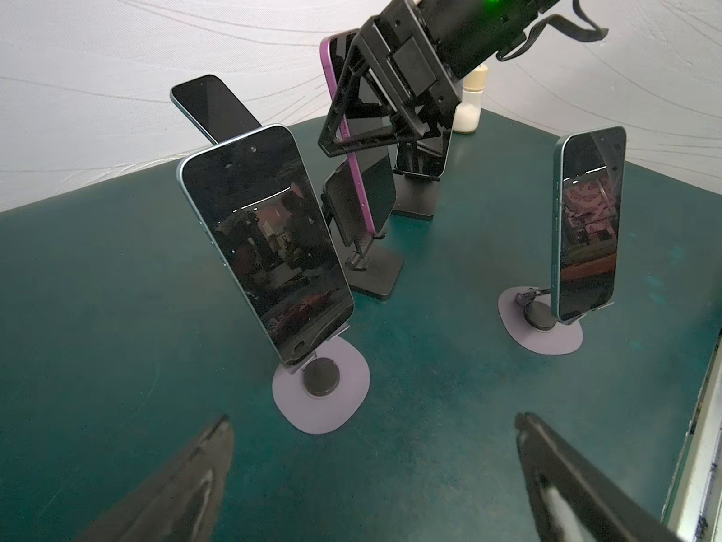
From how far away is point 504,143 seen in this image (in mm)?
596

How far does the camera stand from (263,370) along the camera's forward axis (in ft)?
0.951

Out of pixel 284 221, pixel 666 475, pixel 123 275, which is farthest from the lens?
pixel 123 275

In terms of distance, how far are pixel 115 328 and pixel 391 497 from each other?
30.3 cm

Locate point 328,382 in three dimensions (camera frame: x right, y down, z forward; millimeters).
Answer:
(-28, 92, 274)

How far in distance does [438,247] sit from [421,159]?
123 mm

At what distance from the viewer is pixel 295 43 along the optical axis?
580mm

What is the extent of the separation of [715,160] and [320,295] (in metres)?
0.741

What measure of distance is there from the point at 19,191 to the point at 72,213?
3.76 inches

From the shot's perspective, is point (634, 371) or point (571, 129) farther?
point (571, 129)

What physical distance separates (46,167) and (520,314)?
67.8 cm

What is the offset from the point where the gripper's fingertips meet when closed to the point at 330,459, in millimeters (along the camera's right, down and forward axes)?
(-26, 89, 146)

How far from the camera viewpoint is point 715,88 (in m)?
0.464

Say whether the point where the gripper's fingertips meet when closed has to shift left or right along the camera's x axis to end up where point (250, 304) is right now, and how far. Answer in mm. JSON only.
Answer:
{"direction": "left", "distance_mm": 73}

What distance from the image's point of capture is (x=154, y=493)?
68 millimetres

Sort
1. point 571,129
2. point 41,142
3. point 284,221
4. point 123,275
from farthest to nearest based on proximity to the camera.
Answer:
1. point 571,129
2. point 41,142
3. point 123,275
4. point 284,221

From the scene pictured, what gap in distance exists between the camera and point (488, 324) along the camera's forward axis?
320 millimetres

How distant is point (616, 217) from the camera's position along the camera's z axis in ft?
0.812

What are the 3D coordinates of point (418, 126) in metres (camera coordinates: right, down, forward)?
(0.037, -0.087, 0.191)

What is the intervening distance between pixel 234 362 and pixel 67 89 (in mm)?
446

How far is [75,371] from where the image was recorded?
29.0cm

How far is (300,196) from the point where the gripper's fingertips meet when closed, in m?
0.147

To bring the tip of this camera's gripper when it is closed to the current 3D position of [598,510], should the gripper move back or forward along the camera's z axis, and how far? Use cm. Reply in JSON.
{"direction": "back", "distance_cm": 3.3}

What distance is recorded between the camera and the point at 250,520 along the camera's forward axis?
0.219m

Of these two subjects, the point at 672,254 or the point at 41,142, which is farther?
the point at 41,142

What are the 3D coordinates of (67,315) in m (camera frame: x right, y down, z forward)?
(-0.305, 0.042, 0.330)

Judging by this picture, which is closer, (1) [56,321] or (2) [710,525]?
(2) [710,525]
